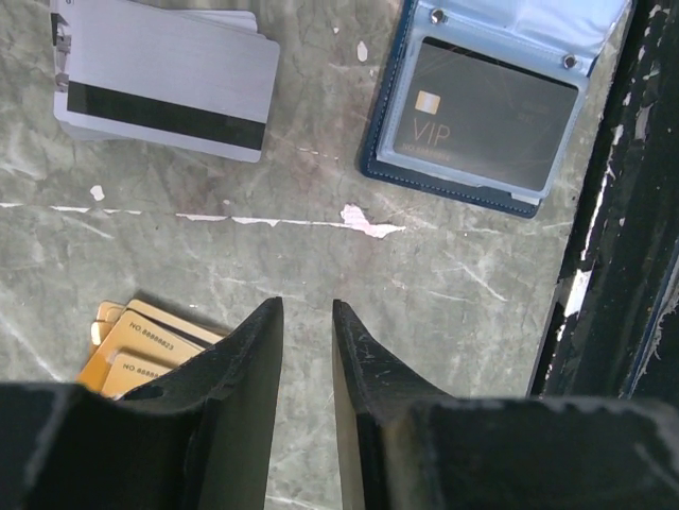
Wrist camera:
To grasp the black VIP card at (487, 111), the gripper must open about 52 millimeters.
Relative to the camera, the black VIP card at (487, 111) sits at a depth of 220 millimeters.
